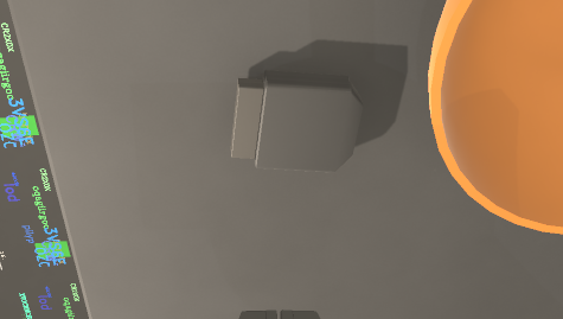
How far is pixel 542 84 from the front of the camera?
286 millimetres

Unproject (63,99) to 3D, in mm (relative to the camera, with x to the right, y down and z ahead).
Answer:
(-81, -22, 277)

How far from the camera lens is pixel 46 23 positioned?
260 millimetres

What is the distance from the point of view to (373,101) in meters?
0.289

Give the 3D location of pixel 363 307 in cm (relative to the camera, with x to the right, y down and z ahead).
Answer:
(3.7, 6.8, 35.0)

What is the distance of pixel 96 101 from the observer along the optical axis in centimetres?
27.9

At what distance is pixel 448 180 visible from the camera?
1.027 ft

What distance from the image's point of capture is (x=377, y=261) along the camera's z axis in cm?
33.5

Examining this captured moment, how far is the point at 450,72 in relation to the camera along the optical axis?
0.853ft

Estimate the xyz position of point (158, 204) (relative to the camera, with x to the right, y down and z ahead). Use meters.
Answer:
(-0.050, 0.018, 0.308)

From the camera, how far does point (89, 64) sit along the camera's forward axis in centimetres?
27.0

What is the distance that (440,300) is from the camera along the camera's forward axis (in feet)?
1.153
